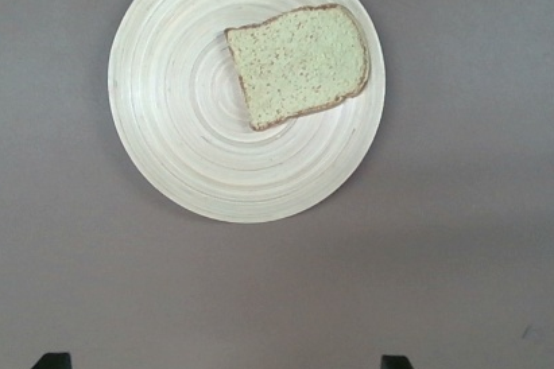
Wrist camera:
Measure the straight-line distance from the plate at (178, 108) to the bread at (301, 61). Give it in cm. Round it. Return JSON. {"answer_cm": 15}
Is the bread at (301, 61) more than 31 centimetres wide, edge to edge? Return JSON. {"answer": false}
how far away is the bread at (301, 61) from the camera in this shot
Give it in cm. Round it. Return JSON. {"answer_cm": 57}
